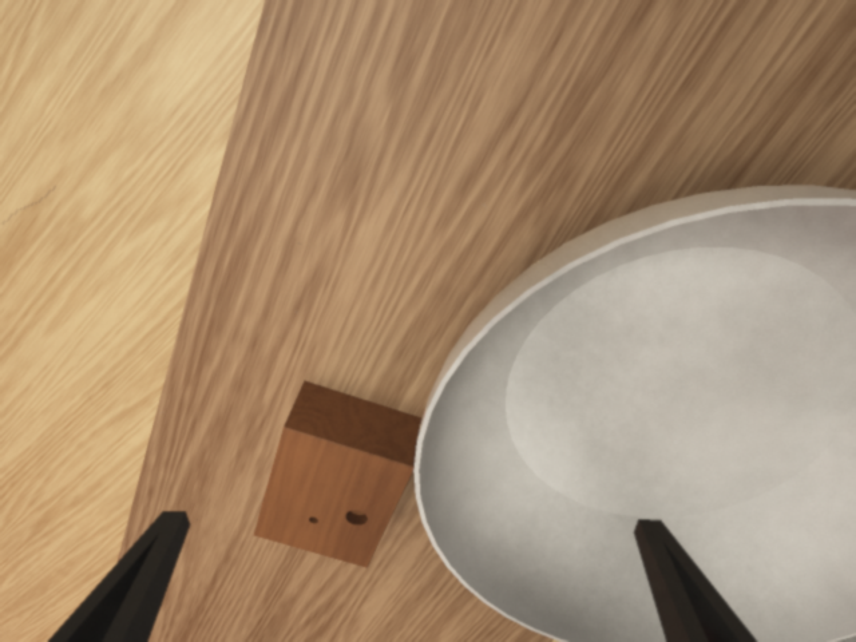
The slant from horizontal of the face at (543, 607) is 81°.
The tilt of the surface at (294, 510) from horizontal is 0°.
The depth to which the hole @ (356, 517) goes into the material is 0.6 centimetres.
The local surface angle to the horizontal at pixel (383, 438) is 90°.
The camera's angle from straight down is 31°.
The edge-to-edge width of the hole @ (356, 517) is 1.0 centimetres.
